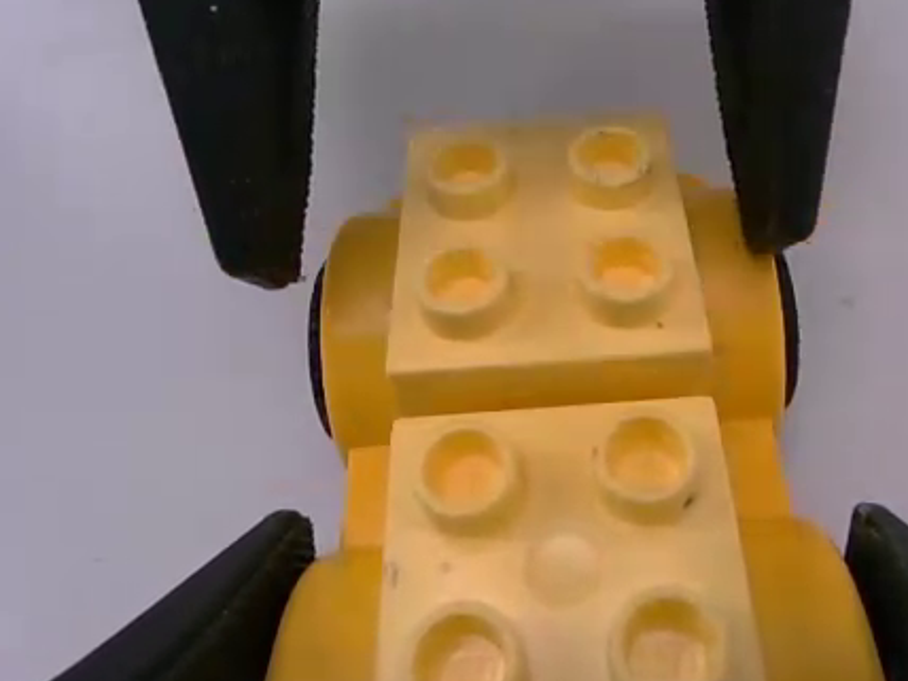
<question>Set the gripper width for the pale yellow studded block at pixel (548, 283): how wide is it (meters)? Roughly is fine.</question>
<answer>0.03 meters</answer>
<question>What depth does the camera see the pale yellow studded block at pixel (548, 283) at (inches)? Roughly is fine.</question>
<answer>3 inches</answer>
